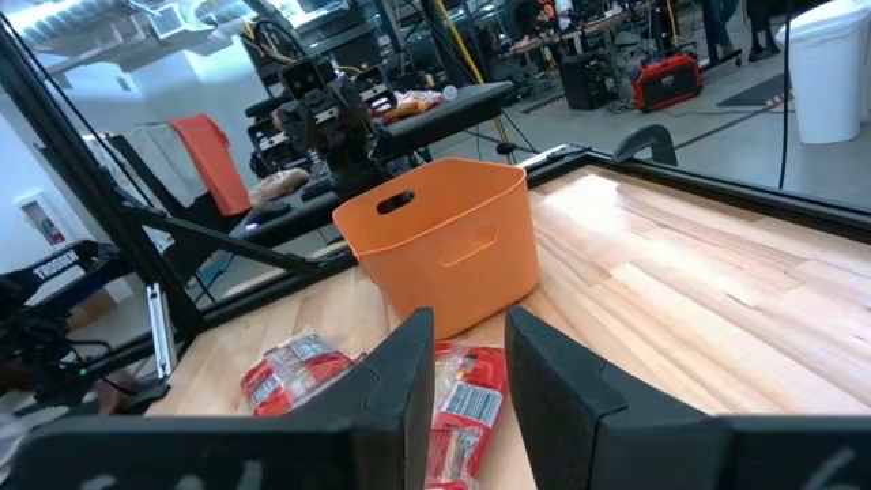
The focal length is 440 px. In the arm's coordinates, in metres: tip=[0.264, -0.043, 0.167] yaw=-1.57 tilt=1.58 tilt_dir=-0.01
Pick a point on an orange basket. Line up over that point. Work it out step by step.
Orange basket: at (437, 229)
Where the gripper would land: below the image
Offset right in the image ≈ -0.028 m
Offset up in the image ≈ 0.273 m
Image right, in the arm's axes = (cos(yaw), sin(yaw)) = (cos(-1.57), sin(-1.57)) = (0.001, -1.000)
Image up, in the arm's axes = (-sin(yaw), cos(yaw)) = (1.000, 0.001)
Move = offset right × image right + offset up × image up = -0.028 × (0.001, -1.000) + 0.273 × (1.000, 0.001) = (0.273, 0.028) m
Target = tip + move = (0.264, -0.043) + (0.273, 0.028) = (0.537, -0.015) m
Length of the move = √(0.273² + 0.028²) = 0.274 m
Lined up before moving (within 0.02 m)? 0.274 ≥ 0.02, so no
